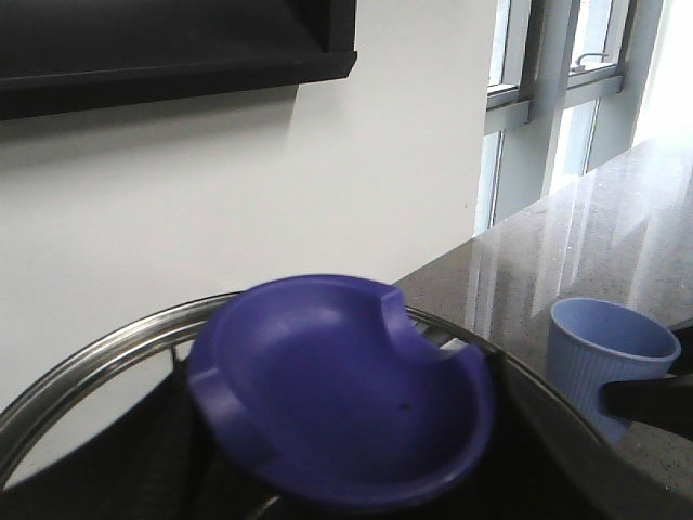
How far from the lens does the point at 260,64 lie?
0.398m

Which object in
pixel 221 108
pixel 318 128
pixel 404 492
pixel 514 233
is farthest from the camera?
pixel 514 233

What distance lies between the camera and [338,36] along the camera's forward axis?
443 millimetres

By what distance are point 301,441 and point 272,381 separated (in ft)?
0.045

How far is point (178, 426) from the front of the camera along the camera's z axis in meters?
0.081

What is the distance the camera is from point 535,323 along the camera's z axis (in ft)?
2.150

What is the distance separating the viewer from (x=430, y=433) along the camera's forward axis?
0.092 m

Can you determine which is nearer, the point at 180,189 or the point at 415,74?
the point at 180,189

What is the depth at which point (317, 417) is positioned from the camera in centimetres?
9.7

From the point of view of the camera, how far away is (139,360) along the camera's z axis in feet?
0.619

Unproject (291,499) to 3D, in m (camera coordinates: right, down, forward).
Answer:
(-0.008, 0.039, 0.080)

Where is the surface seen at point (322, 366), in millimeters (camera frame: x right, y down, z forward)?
(-5, 26, 106)

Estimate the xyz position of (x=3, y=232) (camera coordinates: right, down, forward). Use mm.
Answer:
(-231, -4, 363)

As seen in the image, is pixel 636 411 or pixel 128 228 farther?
pixel 128 228

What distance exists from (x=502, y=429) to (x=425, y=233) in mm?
687

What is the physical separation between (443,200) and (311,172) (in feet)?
0.931

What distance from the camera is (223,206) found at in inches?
19.30

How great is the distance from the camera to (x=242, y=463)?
0.270ft

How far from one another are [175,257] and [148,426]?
0.407 metres

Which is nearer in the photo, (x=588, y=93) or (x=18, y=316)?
(x=18, y=316)

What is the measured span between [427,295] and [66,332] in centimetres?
43.6

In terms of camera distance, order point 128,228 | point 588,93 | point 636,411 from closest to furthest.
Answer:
point 636,411
point 128,228
point 588,93

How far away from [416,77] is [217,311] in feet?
1.923
